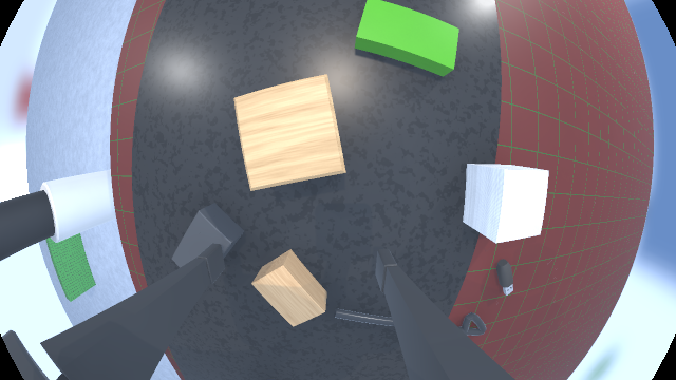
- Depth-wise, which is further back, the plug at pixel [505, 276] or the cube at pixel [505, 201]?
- The plug
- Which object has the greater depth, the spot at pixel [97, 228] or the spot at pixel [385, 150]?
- The spot at pixel [97, 228]
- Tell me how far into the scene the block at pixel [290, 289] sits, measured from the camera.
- 123 mm
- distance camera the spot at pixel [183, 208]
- 140 mm
